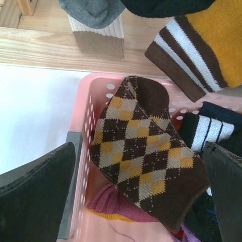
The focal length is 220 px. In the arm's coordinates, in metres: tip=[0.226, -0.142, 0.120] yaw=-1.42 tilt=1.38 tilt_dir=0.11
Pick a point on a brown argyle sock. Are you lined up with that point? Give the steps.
Brown argyle sock: pixel (143, 152)
Where the gripper would land, going straight down: (127, 173)
Error right in the picture ~ 0.017 m
Error up in the picture ~ 0.024 m
Picture right, in the arm's axes = (cos(yaw), sin(yaw)) = (cos(-1.42), sin(-1.42)) = (0.150, -0.989)
Picture up, in the arm's axes = (-sin(yaw), cos(yaw)) = (0.989, 0.150)
Move = error right * picture right + error up * picture up = 0.017 * (0.150, -0.989) + 0.024 * (0.989, 0.150) = (0.026, -0.013) m
New position = tip + move = (0.226, -0.142) + (0.026, -0.013) = (0.252, -0.155) m
Distance to move = sqrt(0.026**2 + (-0.013)**2) = 0.029 m
Lined up (within 0.02 m)? 0.029 >= 0.02, so no
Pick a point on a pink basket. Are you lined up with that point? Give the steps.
Pink basket: pixel (93, 111)
Where the gripper would land, going straight down: (127, 173)
Error right in the picture ~ -0.038 m
Error up in the picture ~ 0.065 m
Picture right, in the arm's axes = (cos(yaw), sin(yaw)) = (cos(-1.42), sin(-1.42)) = (0.150, -0.989)
Picture up, in the arm's axes = (-sin(yaw), cos(yaw)) = (0.989, 0.150)
Move = error right * picture right + error up * picture up = -0.038 * (0.150, -0.989) + 0.065 * (0.989, 0.150) = (0.059, 0.047) m
New position = tip + move = (0.226, -0.142) + (0.059, 0.047) = (0.285, -0.095) m
Distance to move = sqrt(0.059**2 + 0.047**2) = 0.075 m
Lined up (within 0.02 m)? 0.075 >= 0.02, so no
